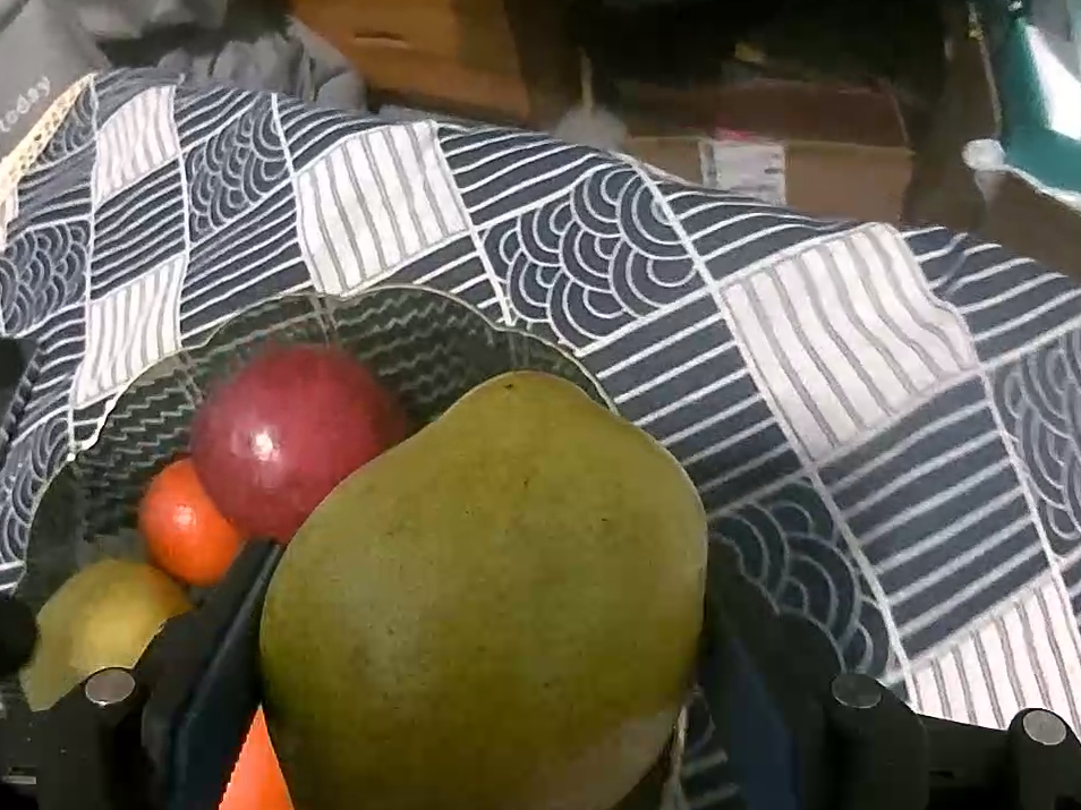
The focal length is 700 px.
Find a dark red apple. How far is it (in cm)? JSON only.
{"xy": [300, 415], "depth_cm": 19.8}
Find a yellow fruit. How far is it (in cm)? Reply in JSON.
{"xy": [105, 614], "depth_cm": 19.3}
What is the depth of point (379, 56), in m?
0.805
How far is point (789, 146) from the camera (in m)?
0.535
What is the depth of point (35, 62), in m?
0.421
